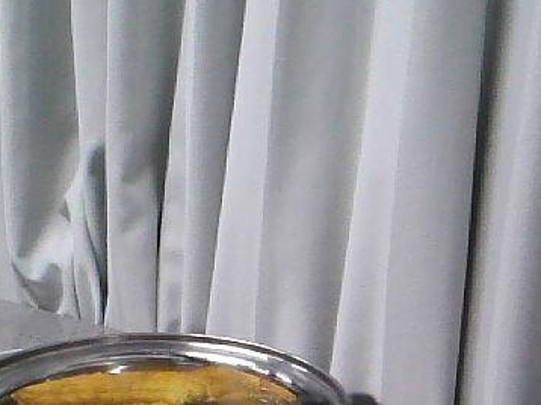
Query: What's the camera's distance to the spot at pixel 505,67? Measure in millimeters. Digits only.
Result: 735
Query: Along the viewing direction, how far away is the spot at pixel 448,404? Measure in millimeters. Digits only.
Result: 776
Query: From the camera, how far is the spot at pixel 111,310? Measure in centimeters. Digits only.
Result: 102.4
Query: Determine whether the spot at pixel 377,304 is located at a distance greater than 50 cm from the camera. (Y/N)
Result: Y
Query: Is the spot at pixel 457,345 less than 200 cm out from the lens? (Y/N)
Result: Y
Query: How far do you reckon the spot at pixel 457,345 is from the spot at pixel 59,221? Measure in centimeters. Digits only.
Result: 61.2
